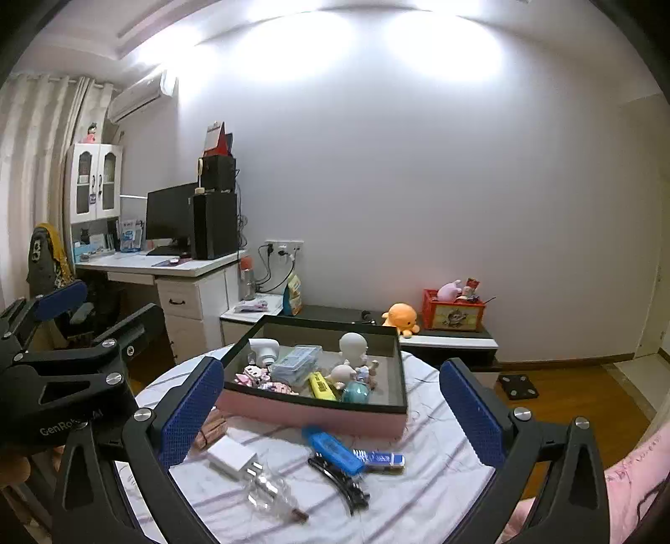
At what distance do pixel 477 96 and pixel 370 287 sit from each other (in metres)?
1.414

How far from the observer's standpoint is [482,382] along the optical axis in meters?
1.110

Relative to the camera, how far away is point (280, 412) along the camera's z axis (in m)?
0.307

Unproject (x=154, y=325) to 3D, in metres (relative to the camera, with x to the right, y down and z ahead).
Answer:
(-0.097, 0.021, 0.118)

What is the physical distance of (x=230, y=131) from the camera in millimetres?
1388

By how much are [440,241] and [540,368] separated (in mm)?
1324

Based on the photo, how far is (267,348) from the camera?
43.0 cm

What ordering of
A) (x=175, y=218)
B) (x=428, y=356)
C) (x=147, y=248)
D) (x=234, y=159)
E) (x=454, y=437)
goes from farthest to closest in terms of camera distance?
(x=147, y=248)
(x=175, y=218)
(x=234, y=159)
(x=428, y=356)
(x=454, y=437)

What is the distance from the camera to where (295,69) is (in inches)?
47.25

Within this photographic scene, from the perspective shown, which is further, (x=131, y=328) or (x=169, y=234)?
(x=169, y=234)

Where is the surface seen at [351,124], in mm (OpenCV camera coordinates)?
(127, -930, 1262)

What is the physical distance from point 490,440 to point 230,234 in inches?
61.11

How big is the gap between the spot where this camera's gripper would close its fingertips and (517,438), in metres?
0.096

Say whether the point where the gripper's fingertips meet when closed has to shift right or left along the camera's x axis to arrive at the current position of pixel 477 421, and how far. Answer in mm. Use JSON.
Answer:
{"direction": "right", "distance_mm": 50}

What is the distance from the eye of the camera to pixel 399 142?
1247 mm

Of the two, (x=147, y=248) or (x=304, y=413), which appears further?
(x=147, y=248)

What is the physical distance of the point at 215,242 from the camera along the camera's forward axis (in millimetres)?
1300

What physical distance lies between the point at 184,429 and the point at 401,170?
4.847 ft

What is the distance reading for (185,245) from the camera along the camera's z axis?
155.3 centimetres

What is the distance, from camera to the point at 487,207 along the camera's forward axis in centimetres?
125.0

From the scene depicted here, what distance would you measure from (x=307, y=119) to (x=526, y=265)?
5.294 feet

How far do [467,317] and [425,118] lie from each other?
1.145m

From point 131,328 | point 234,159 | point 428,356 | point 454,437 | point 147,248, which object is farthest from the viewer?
point 147,248

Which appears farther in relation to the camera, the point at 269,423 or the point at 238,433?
the point at 269,423

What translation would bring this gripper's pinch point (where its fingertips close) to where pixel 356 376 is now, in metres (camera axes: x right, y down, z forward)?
(0.039, 0.100, 0.248)

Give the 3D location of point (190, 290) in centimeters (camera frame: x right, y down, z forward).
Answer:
(-66.8, 1.8, 111.3)

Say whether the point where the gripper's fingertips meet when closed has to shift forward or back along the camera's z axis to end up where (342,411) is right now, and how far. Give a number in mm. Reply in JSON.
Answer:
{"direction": "forward", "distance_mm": 162}
